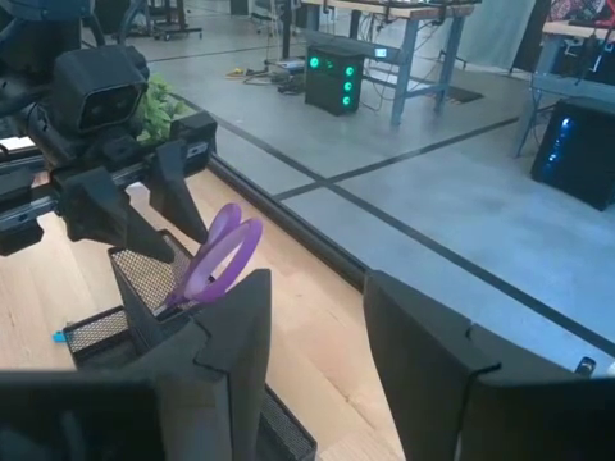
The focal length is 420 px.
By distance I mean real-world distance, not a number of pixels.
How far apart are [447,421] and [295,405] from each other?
29.0 cm

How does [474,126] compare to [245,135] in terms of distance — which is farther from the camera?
[474,126]

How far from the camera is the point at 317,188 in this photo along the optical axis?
250.1 centimetres

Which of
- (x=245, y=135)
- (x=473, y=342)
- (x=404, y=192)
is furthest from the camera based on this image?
(x=245, y=135)

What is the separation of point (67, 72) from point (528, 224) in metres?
2.431

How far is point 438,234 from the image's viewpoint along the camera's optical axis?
2154 mm

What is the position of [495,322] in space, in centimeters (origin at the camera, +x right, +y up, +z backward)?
(71.8, -35.3, -165.0)

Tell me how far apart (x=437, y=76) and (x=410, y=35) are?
67.4 centimetres

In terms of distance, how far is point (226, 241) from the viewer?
269mm

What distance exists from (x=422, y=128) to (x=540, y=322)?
2141mm

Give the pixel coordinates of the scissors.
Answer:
[215,261]

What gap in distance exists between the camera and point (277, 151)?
2.934 m

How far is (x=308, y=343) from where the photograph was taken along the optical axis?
38.8cm

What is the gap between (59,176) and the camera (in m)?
0.258

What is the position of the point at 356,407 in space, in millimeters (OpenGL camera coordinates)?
(39, -142, -336)

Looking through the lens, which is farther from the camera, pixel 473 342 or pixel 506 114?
pixel 506 114

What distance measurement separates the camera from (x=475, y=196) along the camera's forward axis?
2522 mm

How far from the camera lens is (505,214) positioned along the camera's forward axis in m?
2.364
